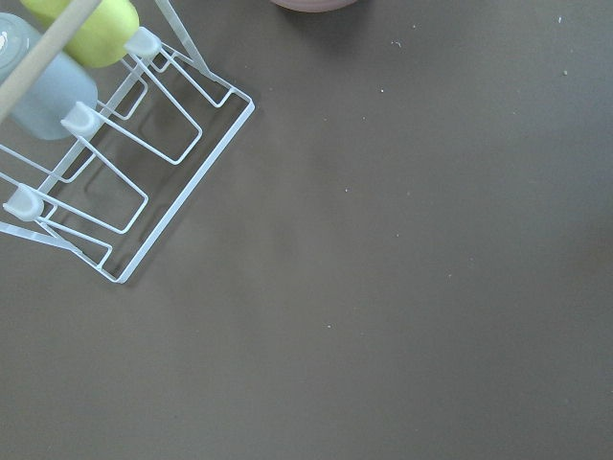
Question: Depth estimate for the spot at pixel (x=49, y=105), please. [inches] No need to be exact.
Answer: 14 inches.

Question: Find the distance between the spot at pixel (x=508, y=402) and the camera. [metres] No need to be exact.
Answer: 0.39 metres.

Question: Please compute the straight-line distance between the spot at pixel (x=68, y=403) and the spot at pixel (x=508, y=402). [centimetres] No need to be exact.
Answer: 41 centimetres.

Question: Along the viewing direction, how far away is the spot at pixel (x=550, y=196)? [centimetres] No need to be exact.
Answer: 42 centimetres.

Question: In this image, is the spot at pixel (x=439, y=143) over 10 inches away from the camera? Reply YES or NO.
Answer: YES.

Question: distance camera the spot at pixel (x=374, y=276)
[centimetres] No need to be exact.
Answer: 42 centimetres.

